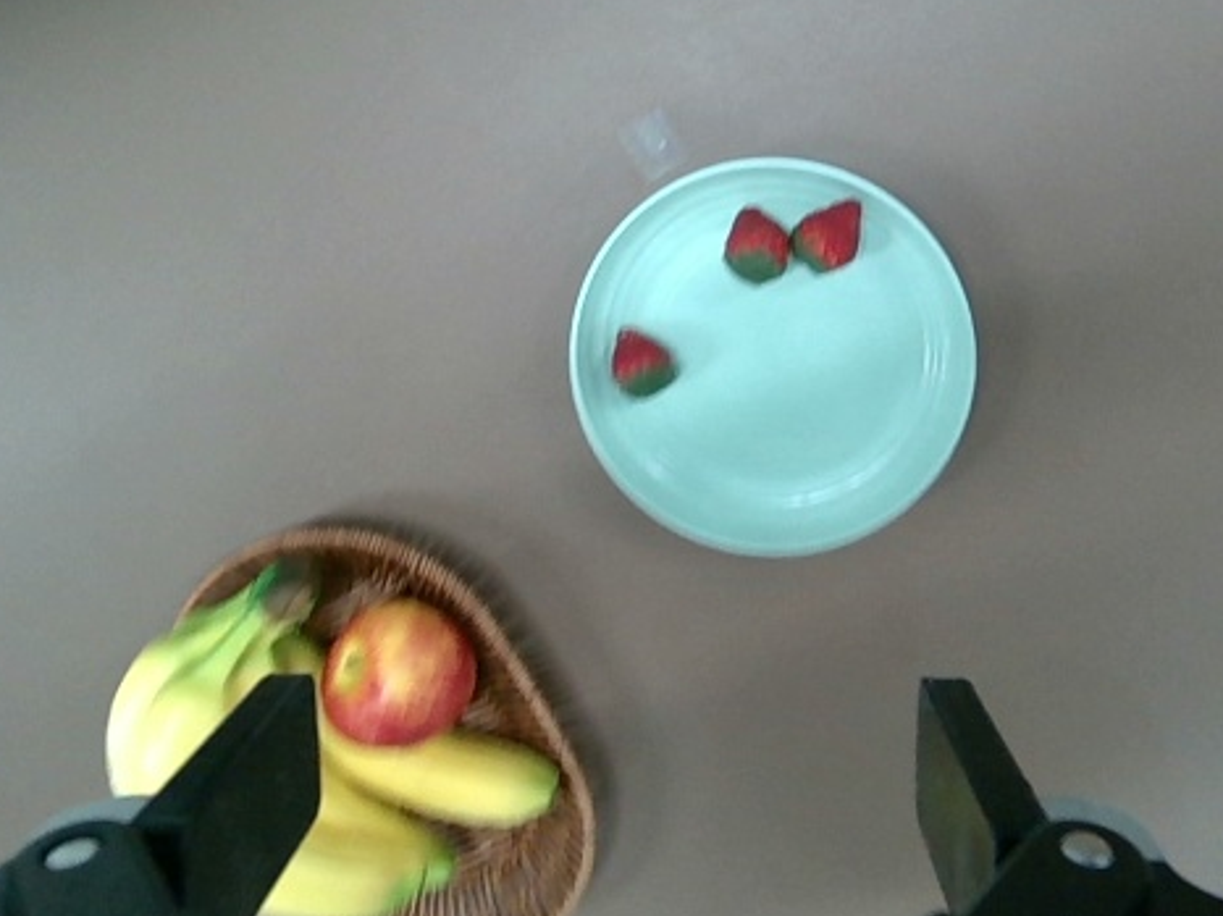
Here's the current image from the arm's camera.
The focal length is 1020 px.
Input: Which sits closer to the frame's right border: the red apple near x=397, y=673 or the single berry near x=646, y=363?
Output: the single berry
Input: A hand reaching in from which edge of the photo is more likely to knock the plate near x=822, y=413, left or right?
Output: right
Input: One person says the single berry near x=646, y=363 is left of the red apple near x=397, y=673 in the camera view; another says right. Which word did the mistaken person use: right or left?
Output: left
Input: Which way, right or left, is the correct direction to pan the camera to centre the plate near x=822, y=413?
Output: right
